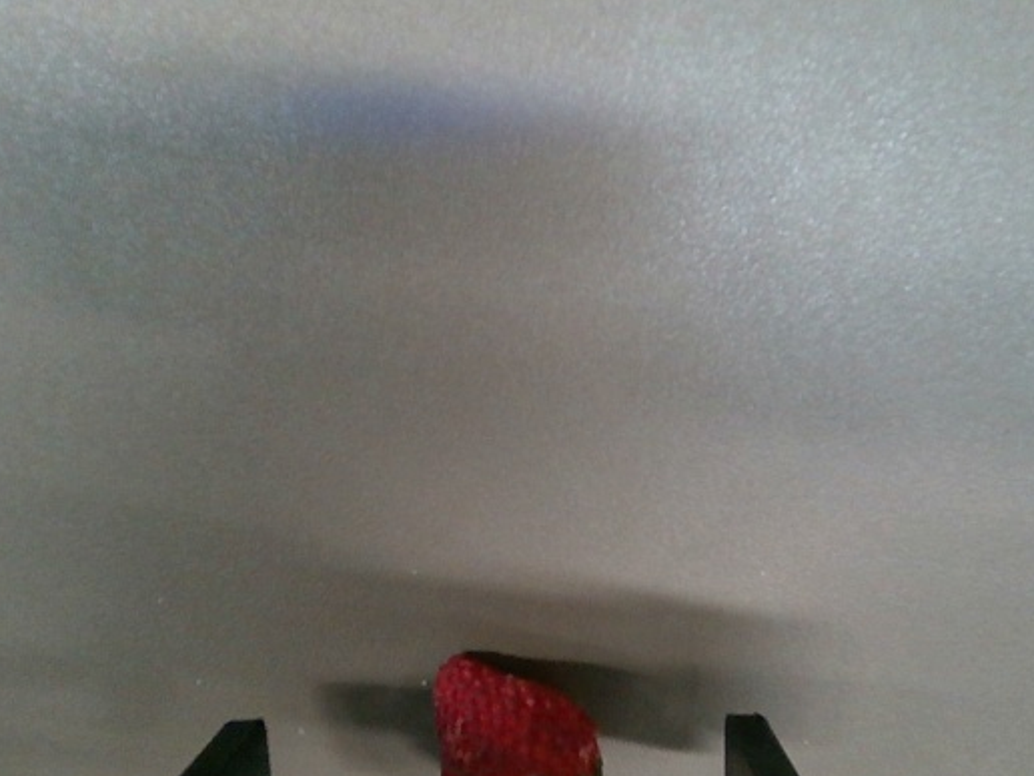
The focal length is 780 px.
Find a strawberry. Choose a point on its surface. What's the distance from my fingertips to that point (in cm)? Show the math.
Where the fingertips would meet: pixel (498, 732), depth ≈ 16.4 cm
Strawberry: pixel (515, 738), depth ≈ 13.4 cm
Forward = object depth - fingertip depth = 13.4 - 16.4 = -3.0 cm
Right of the fingertips ≈ 0.5 cm
Down from the fingertips ≈ -1.0 cm
Total distance = √(forward² + right² + down²) = √((-3.0)² + 0.5² + (-1.0)²) = 3.2 cm
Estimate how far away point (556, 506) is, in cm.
14.3
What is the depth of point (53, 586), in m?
0.150
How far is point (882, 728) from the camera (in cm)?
15.6
